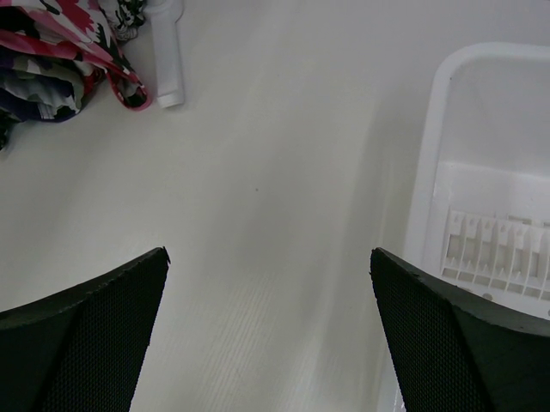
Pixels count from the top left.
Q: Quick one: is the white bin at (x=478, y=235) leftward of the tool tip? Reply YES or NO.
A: NO.
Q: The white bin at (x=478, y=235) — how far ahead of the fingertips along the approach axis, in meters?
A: Roughly 0.117 meters.
